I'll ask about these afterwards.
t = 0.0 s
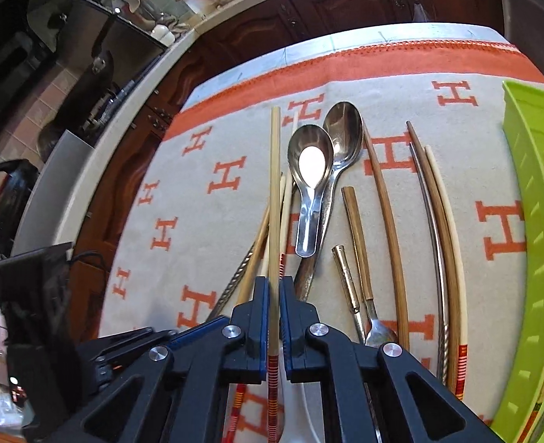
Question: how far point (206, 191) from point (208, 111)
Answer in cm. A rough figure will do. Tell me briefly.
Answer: Around 19cm.

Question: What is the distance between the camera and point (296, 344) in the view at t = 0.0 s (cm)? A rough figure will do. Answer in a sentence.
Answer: The depth is 7cm.

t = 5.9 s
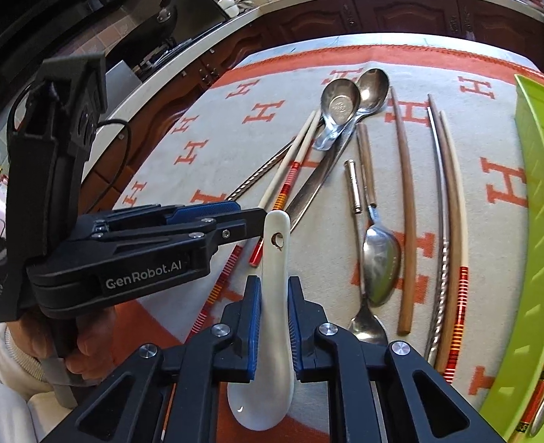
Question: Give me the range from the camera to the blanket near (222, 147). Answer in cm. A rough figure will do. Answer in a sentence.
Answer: That's 27cm.

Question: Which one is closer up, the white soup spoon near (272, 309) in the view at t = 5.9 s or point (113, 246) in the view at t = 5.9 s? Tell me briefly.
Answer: Going with point (113, 246) in the view at t = 5.9 s.

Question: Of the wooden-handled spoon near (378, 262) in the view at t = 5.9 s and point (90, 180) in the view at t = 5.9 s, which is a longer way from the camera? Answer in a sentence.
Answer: Point (90, 180) in the view at t = 5.9 s is the more distant one.

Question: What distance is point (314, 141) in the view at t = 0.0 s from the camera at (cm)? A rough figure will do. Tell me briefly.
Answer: Roughly 19cm from the viewpoint.

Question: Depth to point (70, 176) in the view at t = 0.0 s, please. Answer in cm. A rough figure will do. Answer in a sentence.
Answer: The camera is 38cm from point (70, 176) in the view at t = 0.0 s.

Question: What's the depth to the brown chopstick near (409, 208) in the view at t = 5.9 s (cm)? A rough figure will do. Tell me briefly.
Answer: About 14cm.

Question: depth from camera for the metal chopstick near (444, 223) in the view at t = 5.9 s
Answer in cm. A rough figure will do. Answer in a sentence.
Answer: The camera is 12cm from the metal chopstick near (444, 223) in the view at t = 5.9 s.

